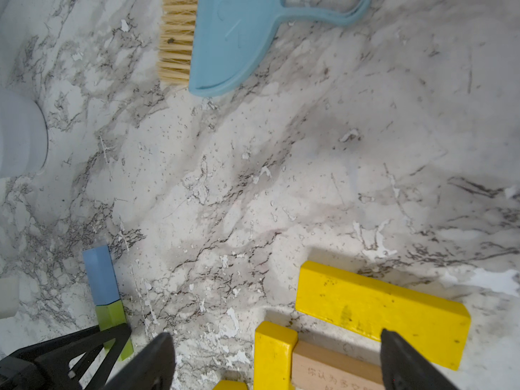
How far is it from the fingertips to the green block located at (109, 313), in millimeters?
Around 252 mm, I'd say.

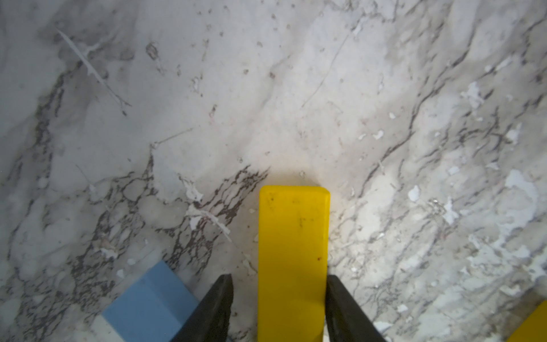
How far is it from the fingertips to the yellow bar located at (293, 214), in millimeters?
Around 40 mm, I'd say.

